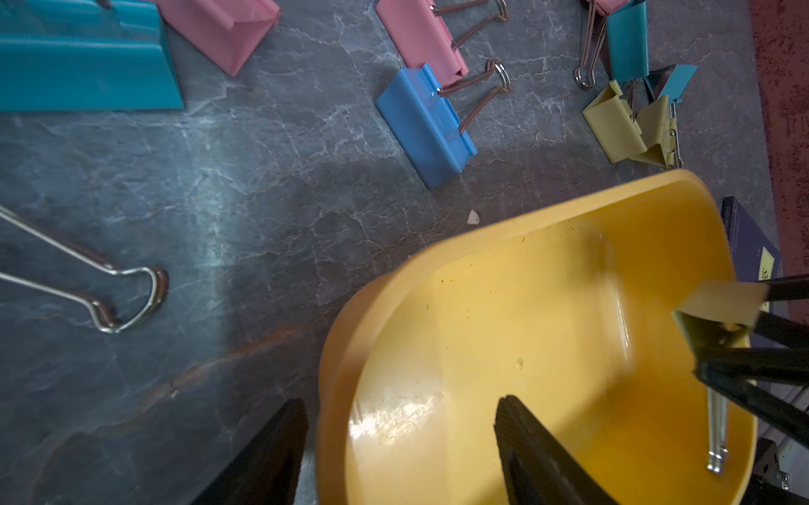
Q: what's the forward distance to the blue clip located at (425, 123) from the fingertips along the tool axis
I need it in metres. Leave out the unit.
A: 0.079
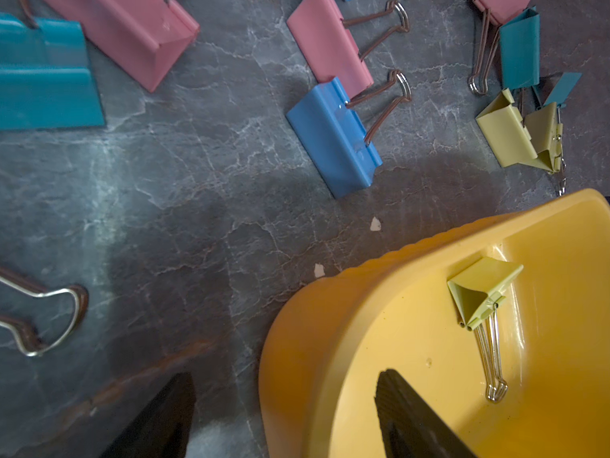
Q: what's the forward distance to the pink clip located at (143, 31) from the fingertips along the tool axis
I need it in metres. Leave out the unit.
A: 0.046
